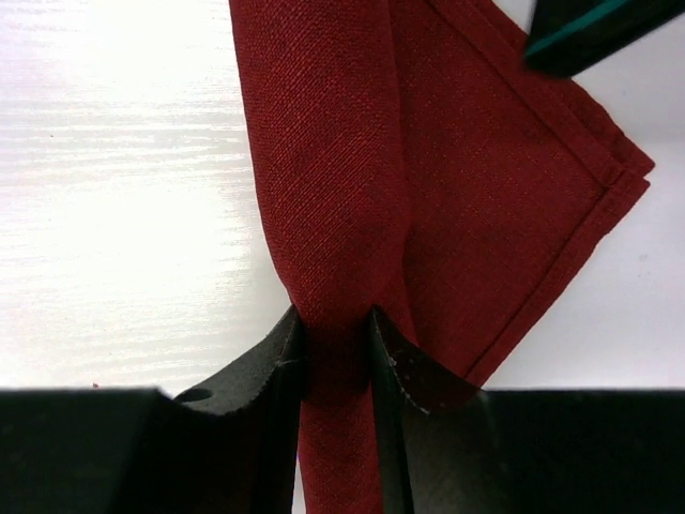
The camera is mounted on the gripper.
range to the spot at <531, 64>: 99 millimetres.
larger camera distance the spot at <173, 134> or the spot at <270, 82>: The spot at <173, 134>.
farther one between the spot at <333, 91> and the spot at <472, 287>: The spot at <472, 287>.
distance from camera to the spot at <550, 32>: 92 millimetres.
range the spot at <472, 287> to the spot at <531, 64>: 87 millimetres.
